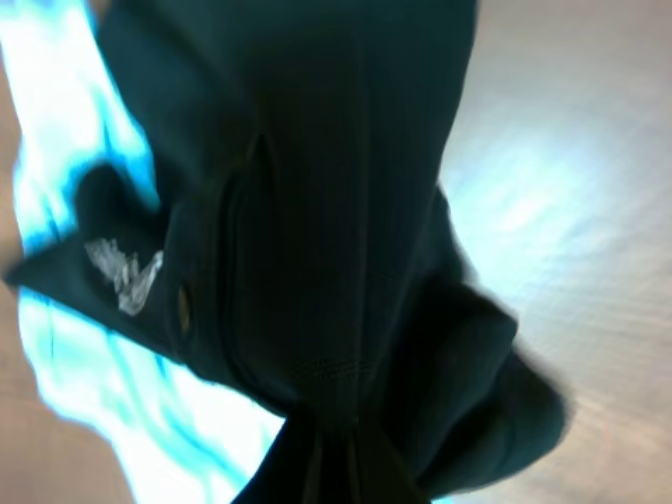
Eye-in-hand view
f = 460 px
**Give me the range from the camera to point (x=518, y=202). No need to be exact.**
About 34 cm

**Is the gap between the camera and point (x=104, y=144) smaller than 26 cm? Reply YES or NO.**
NO

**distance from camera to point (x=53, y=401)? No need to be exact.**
About 39 cm

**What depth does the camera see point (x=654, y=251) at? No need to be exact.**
About 34 cm

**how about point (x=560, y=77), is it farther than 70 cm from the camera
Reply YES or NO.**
NO

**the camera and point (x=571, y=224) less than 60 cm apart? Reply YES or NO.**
YES

